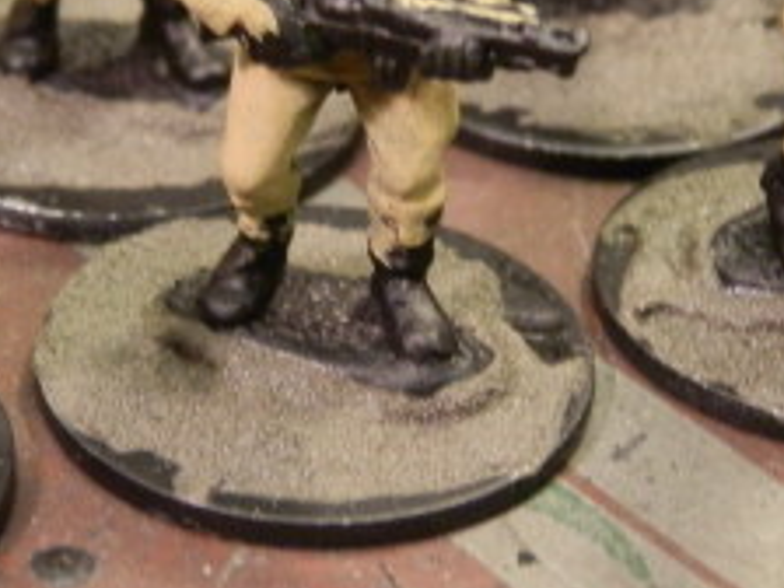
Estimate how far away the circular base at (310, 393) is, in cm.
15.1
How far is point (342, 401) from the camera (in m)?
0.150
